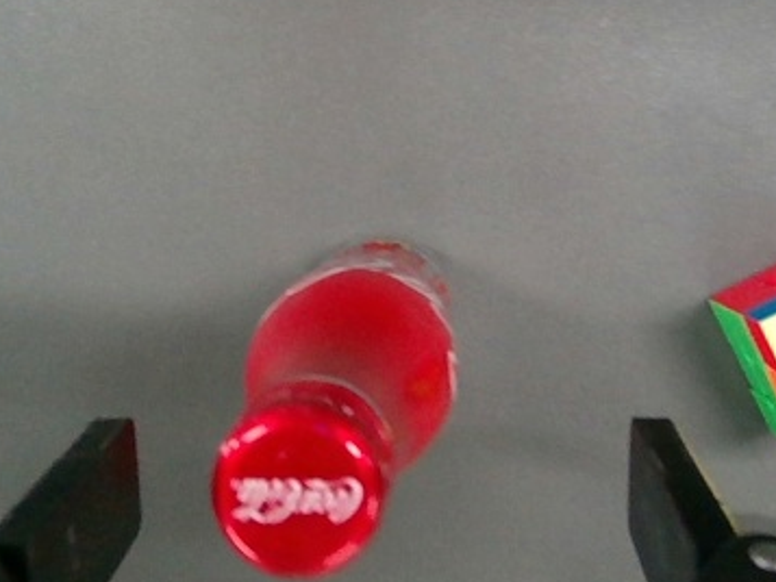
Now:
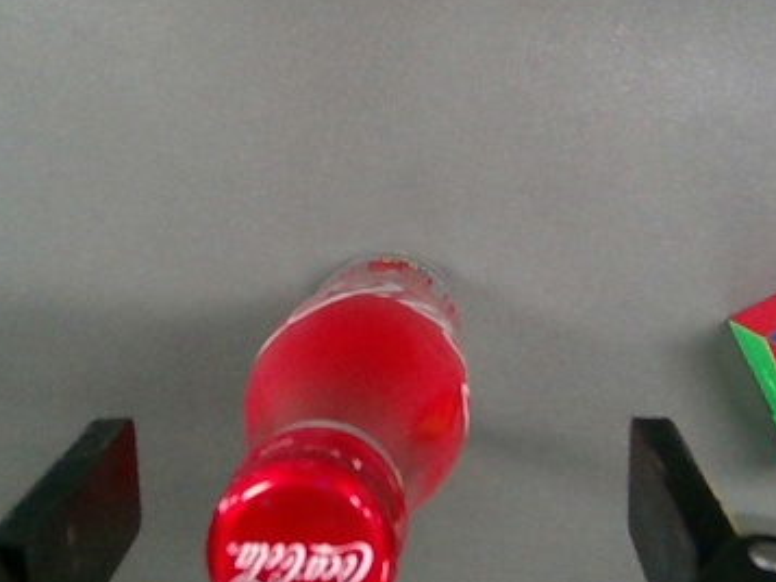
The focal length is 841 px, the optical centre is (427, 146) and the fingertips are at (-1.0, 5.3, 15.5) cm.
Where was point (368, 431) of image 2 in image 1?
[360, 385]
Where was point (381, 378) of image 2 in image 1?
[373, 341]
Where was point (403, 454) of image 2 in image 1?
[392, 410]
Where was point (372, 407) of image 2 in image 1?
[364, 365]
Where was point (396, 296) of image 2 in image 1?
[388, 271]
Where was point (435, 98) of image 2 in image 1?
[427, 88]
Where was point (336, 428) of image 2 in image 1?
[330, 382]
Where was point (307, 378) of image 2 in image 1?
[304, 340]
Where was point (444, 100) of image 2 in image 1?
[435, 90]
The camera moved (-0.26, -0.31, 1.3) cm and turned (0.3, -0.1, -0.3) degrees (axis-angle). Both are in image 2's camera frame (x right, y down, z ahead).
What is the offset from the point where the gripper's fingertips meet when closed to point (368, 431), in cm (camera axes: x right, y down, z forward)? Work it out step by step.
Match in image 1: (360, 385)
Lens distortion: small
Without the rotation = (360, 385) rotated by (-0.3, 0.1, 0.3) degrees = (360, 389)
Disparity in y = 389 − 431 = -42 px
Pixels from centre = 389 − 146 = 243 px
Depth = (focal length × move down − pixels from centre × move ahead) ÷ disparity = (841 × (-0.31) − 243 × 1.3) ÷ (-42) = (-260.71 − 315.9) ÷ (-42) = -576.61 ÷ (-42) = 13.7 cm
Right of the camera = (x − centre x) × depth ÷ focal length = (368 − 427) × 13.7 ÷ 841 = -1.0 cm
Down from the camera = (y − centre y) × depth ÷ focal length = (431 − 146) × 13.7 ÷ 841 = 4.6 cm
From the fingertips = (right, down, depth) − fingertips = (-1.0, 4.6, 13.7) − (-1.0, 5.3, 15.5) = (0.0, -0.7, -1.8) cm
Would the fingertips close on that exact spot? yes
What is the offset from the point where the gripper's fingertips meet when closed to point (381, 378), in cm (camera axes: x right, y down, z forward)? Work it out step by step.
Match in image 1: (373, 341)
Lens distortion: small
Without the rotation = (373, 341) rotated by (-0.3, 0.1, 0.3) degrees = (373, 345)
Disparity in y = 345 − 378 = -33 px
Pixels from centre = 345 − 146 = 199 px
Depth = (focal length × move down − pixels from centre × move ahead) ÷ disparity = (841 × (-0.31) − 199 × 1.3) ÷ (-33) = (-260.71 − 258.7) ÷ (-33) = -519.41 ÷ (-33) = 15.7 cm
Right of the camera = (x − centre x) × depth ÷ focal length = (381 − 427) × 15.7 ÷ 841 = -0.9 cm
Down from the camera = (y − centre y) × depth ÷ focal length = (378 − 146) × 15.7 ÷ 841 = 4.3 cm
From the fingertips = (right, down, depth) − fingertips = (-0.9, 4.3, 15.7) − (-1.0, 5.3, 15.5) = (0.1, -1.0, 0.2) cm
Would the fingertips close on that exact spot? yes
